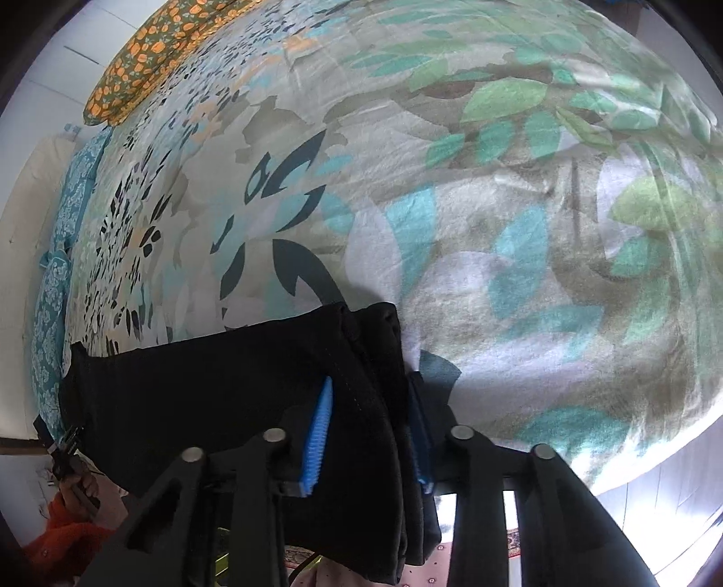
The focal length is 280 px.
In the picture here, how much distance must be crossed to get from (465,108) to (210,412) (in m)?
0.234

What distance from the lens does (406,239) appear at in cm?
12.8

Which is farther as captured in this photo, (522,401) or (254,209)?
(254,209)

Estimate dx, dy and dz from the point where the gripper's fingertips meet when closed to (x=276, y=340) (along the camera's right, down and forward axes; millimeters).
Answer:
(-45, -22, 2)

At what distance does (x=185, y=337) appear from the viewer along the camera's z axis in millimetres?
186

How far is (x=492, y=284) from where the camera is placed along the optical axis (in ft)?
0.358

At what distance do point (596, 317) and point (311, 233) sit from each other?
150 millimetres

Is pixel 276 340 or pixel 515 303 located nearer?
pixel 515 303

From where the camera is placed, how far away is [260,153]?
0.185m

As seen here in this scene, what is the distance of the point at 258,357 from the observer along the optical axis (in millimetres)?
135

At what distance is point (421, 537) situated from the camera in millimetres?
96

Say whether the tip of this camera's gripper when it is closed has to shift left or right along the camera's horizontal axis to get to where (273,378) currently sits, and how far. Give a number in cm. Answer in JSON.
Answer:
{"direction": "left", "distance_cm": 4.6}

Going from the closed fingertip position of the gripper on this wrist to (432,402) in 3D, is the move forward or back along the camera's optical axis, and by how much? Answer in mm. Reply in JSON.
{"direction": "back", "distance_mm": 35}

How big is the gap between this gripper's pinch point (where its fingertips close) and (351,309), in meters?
0.039

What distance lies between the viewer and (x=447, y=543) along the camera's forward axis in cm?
9.9

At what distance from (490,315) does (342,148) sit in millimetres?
130

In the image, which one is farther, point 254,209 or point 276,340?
point 254,209

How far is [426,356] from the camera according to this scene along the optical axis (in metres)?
0.116

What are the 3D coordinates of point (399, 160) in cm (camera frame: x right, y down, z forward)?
(1.8, -8.2, 13.5)

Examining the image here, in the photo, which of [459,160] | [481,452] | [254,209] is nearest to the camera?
[481,452]

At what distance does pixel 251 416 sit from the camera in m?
0.129

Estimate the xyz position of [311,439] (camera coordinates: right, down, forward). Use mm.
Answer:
(-17, 39, 78)

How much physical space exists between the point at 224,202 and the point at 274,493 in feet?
0.687

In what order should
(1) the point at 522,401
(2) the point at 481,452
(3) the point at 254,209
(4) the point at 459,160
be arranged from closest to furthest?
(2) the point at 481,452 → (1) the point at 522,401 → (4) the point at 459,160 → (3) the point at 254,209

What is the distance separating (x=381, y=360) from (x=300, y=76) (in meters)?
0.267

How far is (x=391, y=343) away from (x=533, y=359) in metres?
0.061

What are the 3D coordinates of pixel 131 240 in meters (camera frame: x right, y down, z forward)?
(-0.331, -0.100, 0.280)
